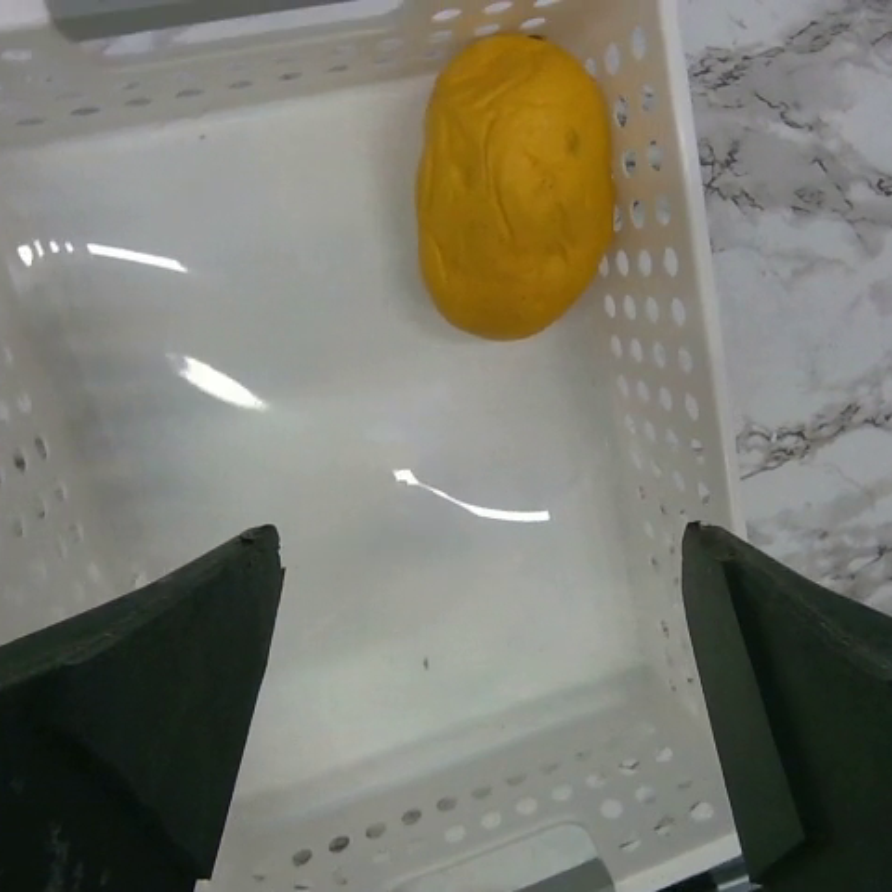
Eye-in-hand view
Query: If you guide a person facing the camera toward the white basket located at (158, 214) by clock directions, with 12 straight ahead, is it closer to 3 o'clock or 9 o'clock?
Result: 3 o'clock
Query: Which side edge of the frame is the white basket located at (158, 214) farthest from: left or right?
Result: right
